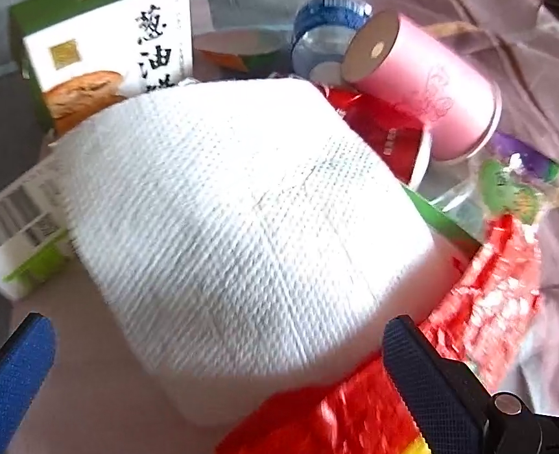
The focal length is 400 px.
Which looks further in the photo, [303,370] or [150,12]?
[150,12]

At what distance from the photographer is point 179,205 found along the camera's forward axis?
0.444 ft

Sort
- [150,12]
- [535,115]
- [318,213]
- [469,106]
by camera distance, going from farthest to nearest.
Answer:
[535,115] > [469,106] > [150,12] > [318,213]

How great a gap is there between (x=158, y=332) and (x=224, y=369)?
28 millimetres

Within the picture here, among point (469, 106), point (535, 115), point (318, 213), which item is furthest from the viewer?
point (535, 115)

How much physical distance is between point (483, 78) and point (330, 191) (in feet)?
0.50

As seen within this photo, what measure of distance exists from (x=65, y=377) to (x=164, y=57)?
18.7 cm

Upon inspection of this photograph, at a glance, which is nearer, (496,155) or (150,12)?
(150,12)

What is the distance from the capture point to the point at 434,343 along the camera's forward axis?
139 millimetres

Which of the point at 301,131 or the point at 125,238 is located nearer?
the point at 125,238

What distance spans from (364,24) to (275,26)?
0.445 feet

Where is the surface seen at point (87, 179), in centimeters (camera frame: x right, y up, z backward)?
(-7.0, 1.7, -13.3)

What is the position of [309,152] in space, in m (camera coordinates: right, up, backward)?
(0.013, 0.031, -0.164)

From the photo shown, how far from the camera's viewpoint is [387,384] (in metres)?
0.13

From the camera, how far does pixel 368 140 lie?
0.652 ft

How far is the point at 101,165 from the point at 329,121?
0.342 ft

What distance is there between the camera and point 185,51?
0.729 feet

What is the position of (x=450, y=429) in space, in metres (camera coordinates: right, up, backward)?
(0.039, -0.044, -0.074)

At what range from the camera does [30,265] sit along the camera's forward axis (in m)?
0.16

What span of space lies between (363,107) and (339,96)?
0.048 feet

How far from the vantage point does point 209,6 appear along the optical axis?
347 mm

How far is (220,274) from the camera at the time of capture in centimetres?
13.6

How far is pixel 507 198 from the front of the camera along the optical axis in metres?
0.21
